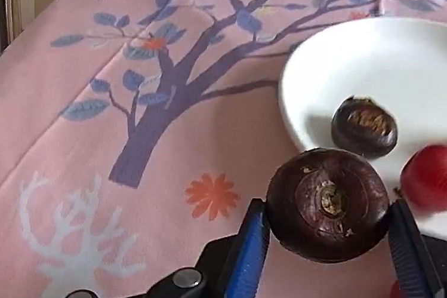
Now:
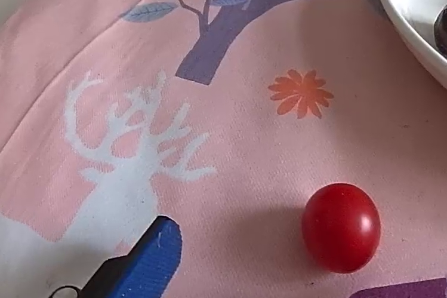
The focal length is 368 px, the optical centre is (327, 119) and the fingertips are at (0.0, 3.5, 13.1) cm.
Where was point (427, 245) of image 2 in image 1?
out of view
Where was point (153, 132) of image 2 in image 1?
[93, 232]
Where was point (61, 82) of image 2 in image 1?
[14, 181]
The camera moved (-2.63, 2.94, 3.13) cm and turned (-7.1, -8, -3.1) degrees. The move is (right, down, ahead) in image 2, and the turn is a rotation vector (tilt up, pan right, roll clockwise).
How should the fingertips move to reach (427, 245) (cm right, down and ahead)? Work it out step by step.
Same point in image 1: out of view, so can't triangulate
Depth by eye: about 13.6 cm
Right of the camera: about 4.0 cm
Down from the camera: about 5.0 cm
From the fingertips = (right, down, depth) - fingertips = (4.0, 5.0, 13.6) - (0.0, 3.5, 13.1) = (4.0, 1.5, 0.5) cm
Would closing now pinch that exact spot? maybe
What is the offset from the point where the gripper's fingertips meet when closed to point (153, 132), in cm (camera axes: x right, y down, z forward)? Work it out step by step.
Same point in image 1: (93, 232)
Lens distortion: too large to triangulate
Depth by eye: about 16.6 cm
Right of the camera: about -8.5 cm
Down from the camera: about 0.6 cm
From the fingertips = (right, down, depth) - fingertips = (-8.5, 0.6, 16.6) - (0.0, 3.5, 13.1) = (-8.5, -2.9, 3.5) cm
Would closing now pinch that exact spot? no
